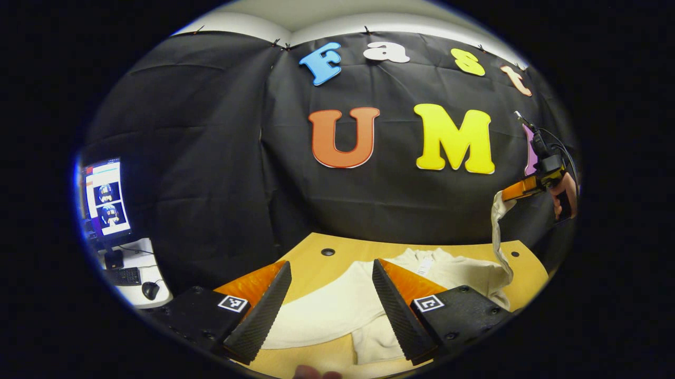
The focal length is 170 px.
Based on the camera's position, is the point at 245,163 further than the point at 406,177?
Yes

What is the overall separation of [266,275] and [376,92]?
73.9cm

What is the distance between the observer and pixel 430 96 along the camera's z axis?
0.48 meters

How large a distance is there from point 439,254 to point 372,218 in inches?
12.19

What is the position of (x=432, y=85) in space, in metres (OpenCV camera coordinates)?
(0.386, -0.496, 0.459)

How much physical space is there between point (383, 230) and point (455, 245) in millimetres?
330

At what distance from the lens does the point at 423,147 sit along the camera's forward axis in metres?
0.54

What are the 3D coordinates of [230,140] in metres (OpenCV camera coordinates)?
(-0.471, -0.265, 0.608)

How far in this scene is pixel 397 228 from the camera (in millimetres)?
626

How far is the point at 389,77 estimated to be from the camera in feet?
1.71

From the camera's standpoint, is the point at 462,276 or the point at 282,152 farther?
the point at 282,152

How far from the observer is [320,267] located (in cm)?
47.0

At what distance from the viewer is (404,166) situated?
1.895 ft

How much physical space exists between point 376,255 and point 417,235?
201mm

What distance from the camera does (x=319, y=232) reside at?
779mm

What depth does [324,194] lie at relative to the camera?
718mm

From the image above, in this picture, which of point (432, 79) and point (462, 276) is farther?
point (432, 79)
